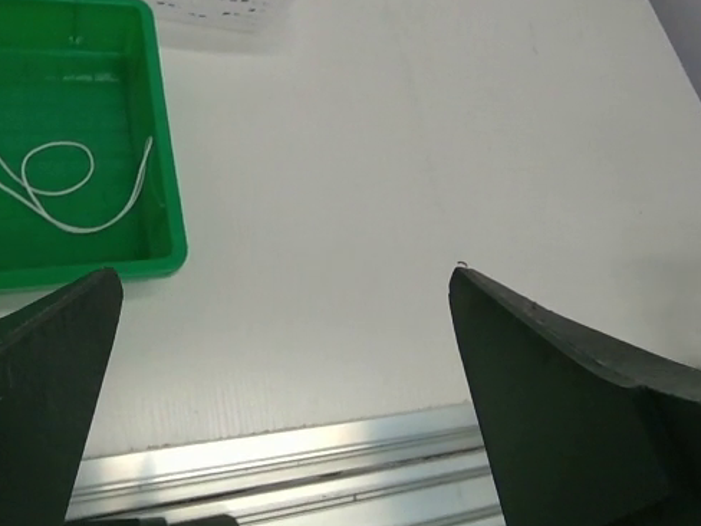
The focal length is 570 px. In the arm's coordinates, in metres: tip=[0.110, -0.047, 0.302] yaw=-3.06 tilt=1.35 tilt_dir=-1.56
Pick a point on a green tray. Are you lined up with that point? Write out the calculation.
Green tray: at (58, 66)
Where the gripper would land, going straight down: (160, 406)
Offset right in the picture ≈ -0.117 m
Offset up in the picture ≈ 0.275 m
Picture right, in the arm's axes = (cos(yaw), sin(yaw)) = (cos(-3.06), sin(-3.06)) = (-0.997, -0.082)
Picture up, in the arm's axes = (-sin(yaw), cos(yaw)) = (0.082, -0.997)
Move = offset right × picture right + offset up × picture up = -0.117 × (-0.997, -0.082) + 0.275 × (0.082, -0.997) = (0.139, -0.265) m
Goal = tip + move = (0.110, -0.047) + (0.139, -0.265) = (0.249, -0.312) m
Distance to move = √(0.139² + (-0.265)²) = 0.299 m
Lined up (within 0.02 m)? 0.299 ≥ 0.02, so no
